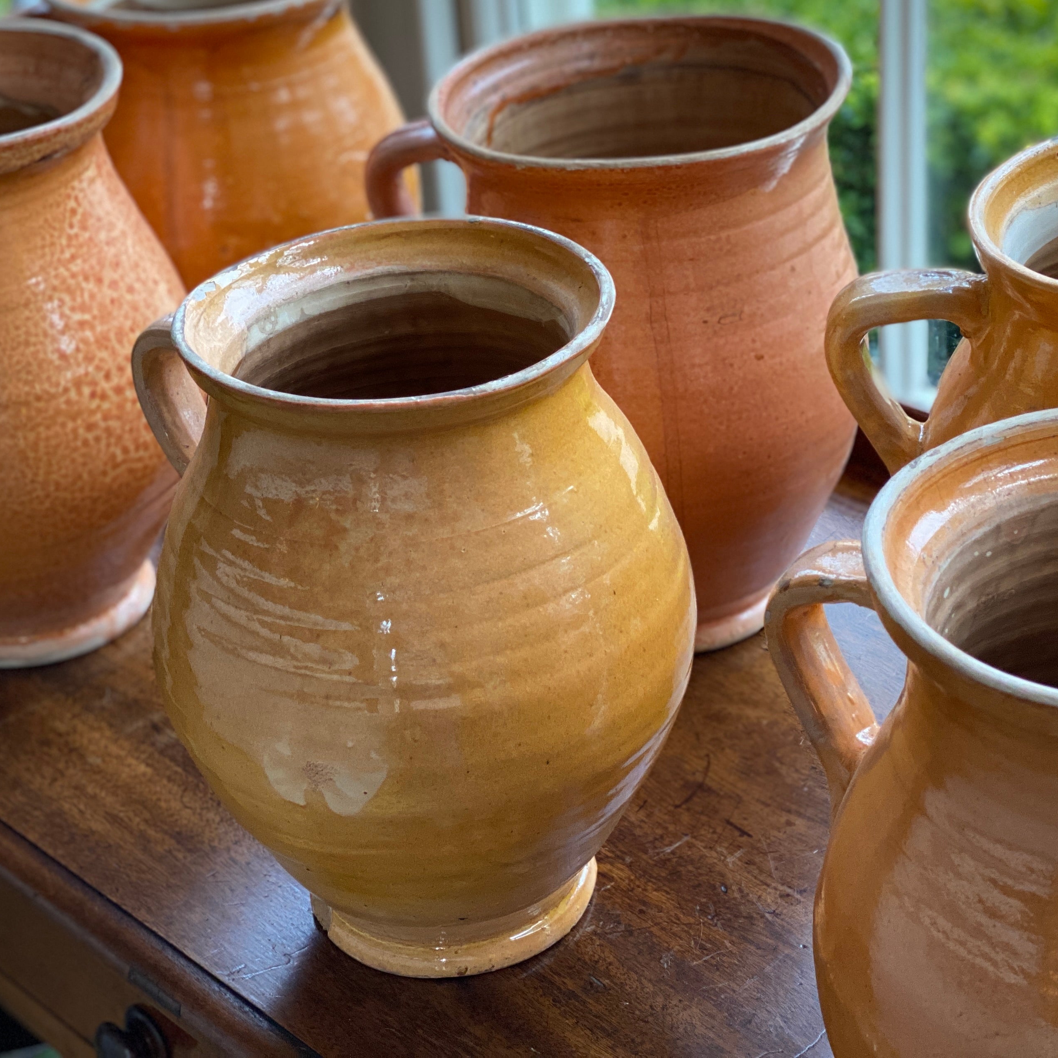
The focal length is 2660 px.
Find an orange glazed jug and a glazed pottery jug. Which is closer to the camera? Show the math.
Orange glazed jug: at (683, 251), depth: about 108.1 cm
Glazed pottery jug: at (416, 580), depth: about 90.6 cm
Depths: 90.6 < 108.1
Closer: glazed pottery jug
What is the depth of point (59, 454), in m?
1.156
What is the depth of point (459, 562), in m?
0.909
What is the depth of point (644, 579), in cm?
95.1
